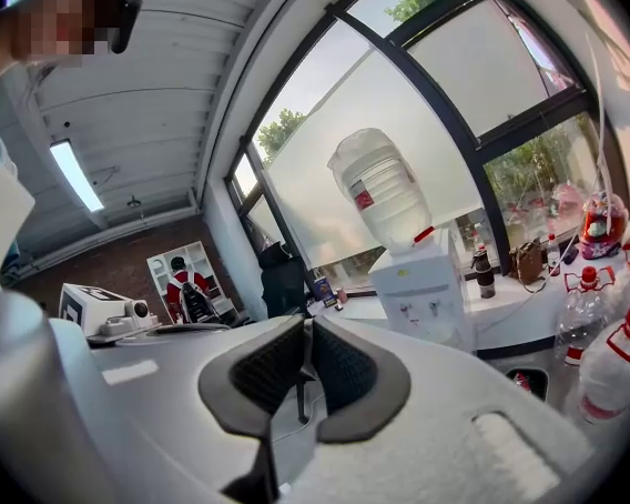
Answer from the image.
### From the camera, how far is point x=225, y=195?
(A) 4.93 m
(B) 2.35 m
(B) 2.35 m

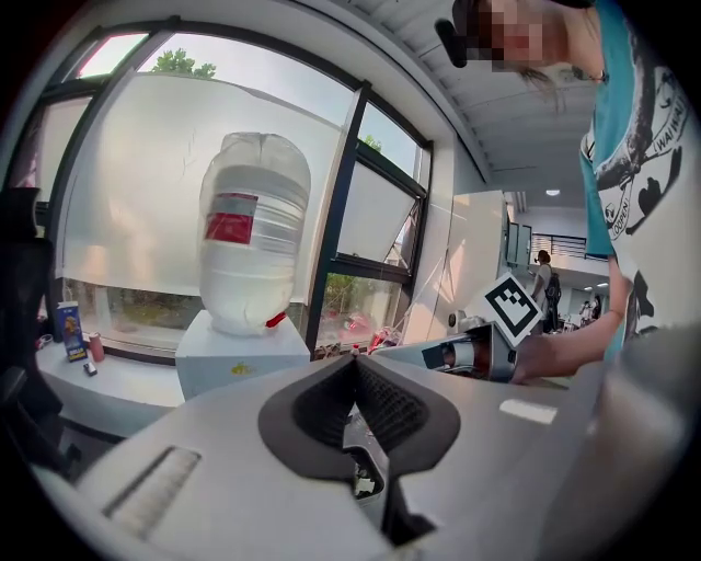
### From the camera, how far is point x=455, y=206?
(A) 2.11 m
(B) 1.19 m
(B) 1.19 m

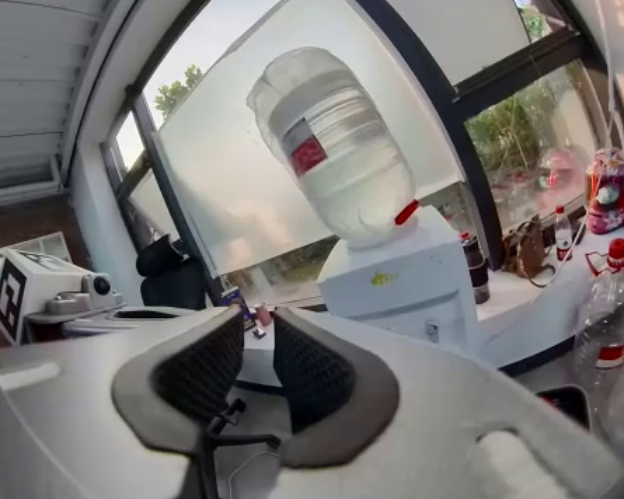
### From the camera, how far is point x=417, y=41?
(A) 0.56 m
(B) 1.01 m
(A) 0.56 m

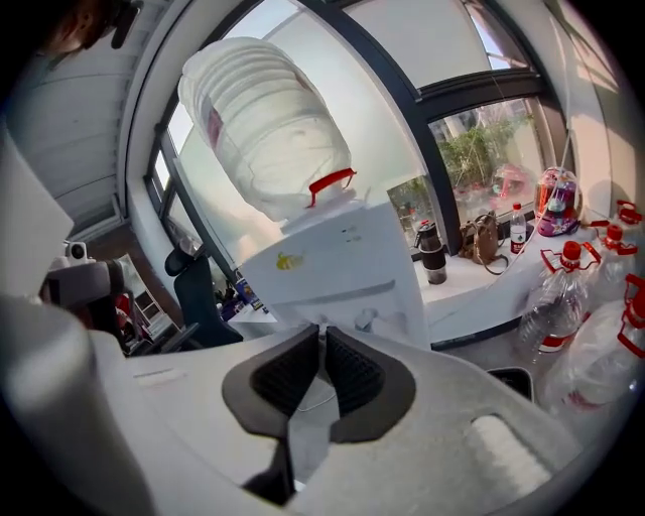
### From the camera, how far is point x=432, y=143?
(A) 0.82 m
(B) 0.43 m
(B) 0.43 m

